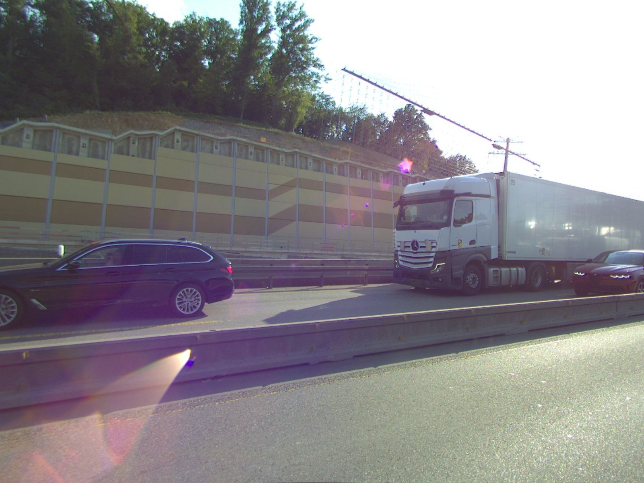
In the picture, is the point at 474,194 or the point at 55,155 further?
the point at 55,155

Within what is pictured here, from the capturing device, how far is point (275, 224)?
5535cm

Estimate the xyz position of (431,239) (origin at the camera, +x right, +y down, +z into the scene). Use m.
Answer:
(3.40, -0.07, 12.36)

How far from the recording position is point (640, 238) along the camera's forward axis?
2009cm

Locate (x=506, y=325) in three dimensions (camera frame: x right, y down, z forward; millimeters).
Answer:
(3268, 1423, 7047)

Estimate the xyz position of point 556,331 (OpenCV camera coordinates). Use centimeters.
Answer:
(422, 157, 720)

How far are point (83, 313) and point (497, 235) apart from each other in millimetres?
12304

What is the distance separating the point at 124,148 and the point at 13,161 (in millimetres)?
10652

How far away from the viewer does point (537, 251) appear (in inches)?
584

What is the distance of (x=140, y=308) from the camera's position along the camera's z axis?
785 cm

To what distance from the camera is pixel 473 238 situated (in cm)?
1280

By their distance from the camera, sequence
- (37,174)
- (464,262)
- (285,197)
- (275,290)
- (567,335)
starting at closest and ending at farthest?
(567,335), (275,290), (464,262), (37,174), (285,197)

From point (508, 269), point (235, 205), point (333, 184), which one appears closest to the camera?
point (508, 269)

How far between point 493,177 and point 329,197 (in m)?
48.9

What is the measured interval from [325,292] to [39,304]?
6.90m

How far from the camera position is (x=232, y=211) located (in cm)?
5189

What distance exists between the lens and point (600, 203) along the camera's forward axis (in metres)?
17.6

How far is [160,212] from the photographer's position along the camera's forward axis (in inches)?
1833

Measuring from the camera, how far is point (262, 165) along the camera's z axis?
55.3m

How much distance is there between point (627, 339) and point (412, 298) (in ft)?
16.5

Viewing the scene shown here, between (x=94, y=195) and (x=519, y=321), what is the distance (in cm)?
4580

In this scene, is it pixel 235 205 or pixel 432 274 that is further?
pixel 235 205

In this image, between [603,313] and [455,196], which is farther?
[455,196]
